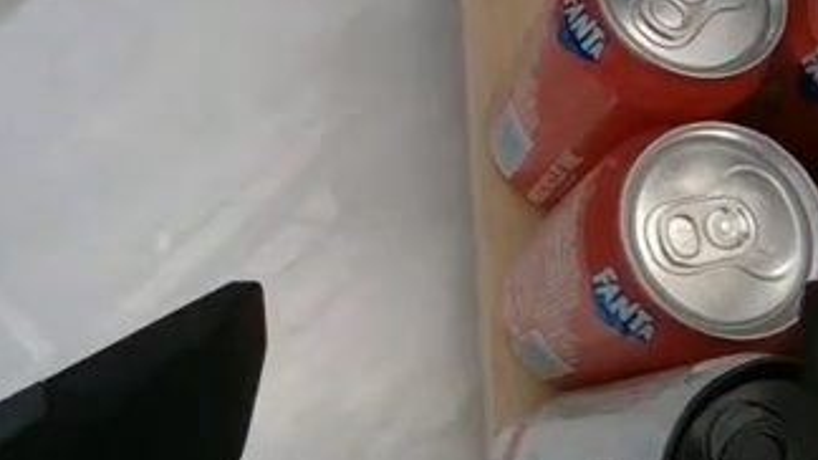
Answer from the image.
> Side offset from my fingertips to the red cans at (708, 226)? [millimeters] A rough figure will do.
52mm to the right
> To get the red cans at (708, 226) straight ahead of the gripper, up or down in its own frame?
down
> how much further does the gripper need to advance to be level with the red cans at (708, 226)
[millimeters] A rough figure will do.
about 84mm
